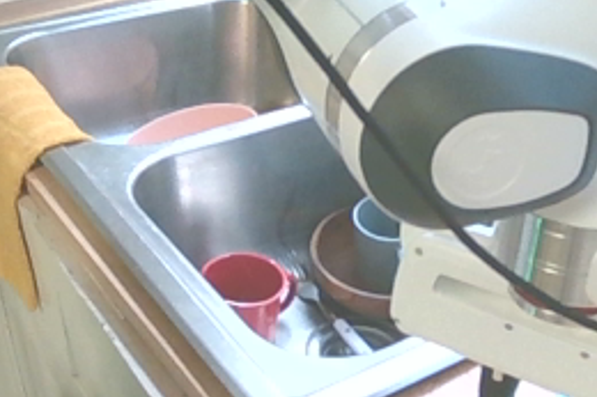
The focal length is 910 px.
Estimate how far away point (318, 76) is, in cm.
43.0
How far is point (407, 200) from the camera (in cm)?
38.7
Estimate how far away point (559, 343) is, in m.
0.499
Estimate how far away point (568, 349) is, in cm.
49.8
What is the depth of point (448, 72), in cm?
36.2
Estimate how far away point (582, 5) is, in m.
0.375
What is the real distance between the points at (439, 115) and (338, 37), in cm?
8.1
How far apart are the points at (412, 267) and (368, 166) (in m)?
0.162
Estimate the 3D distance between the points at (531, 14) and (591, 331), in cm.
18.8
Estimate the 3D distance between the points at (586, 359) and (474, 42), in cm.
20.6
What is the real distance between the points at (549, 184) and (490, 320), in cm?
14.7
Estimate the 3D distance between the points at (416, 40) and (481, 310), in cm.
19.7
